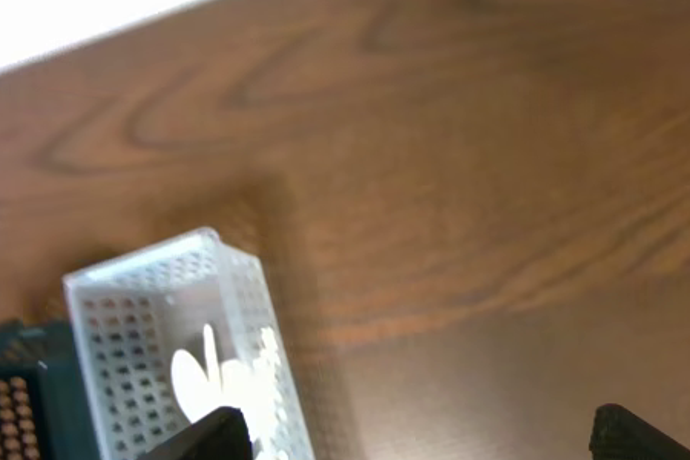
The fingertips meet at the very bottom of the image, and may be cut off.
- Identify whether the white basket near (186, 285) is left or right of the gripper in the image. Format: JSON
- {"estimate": "left"}
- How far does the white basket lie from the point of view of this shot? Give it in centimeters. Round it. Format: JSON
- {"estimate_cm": 44}
